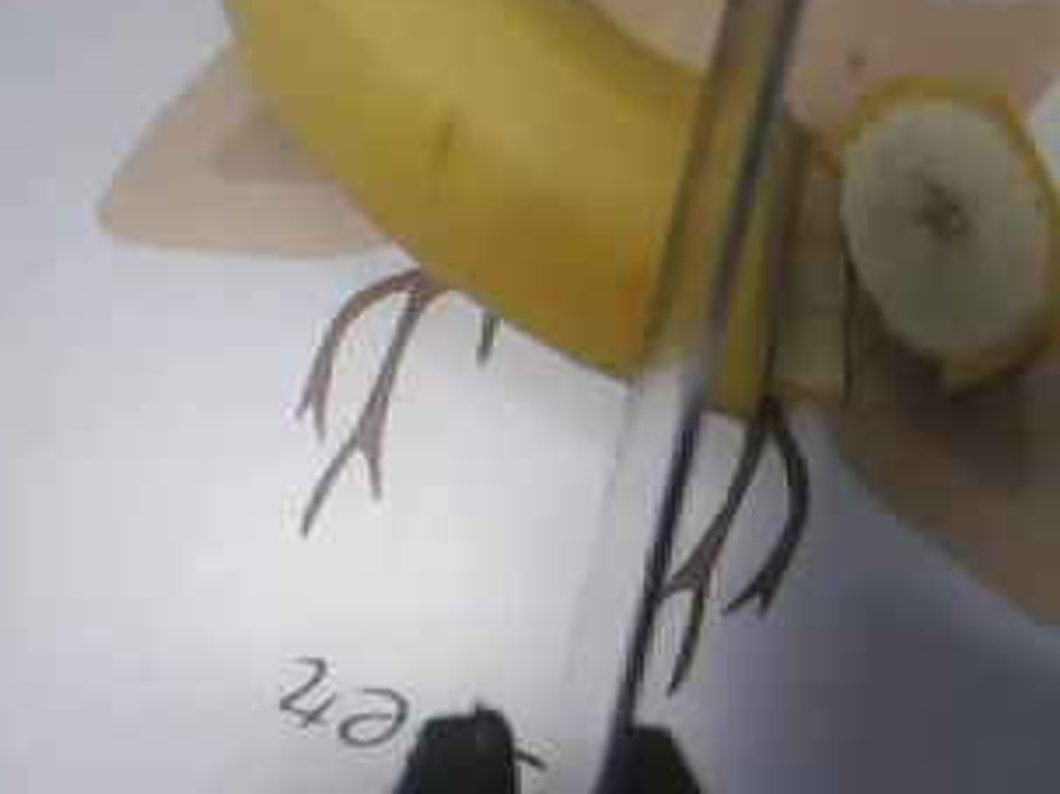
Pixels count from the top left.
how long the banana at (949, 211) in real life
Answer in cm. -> about 3.7 cm
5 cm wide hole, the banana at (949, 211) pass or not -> yes
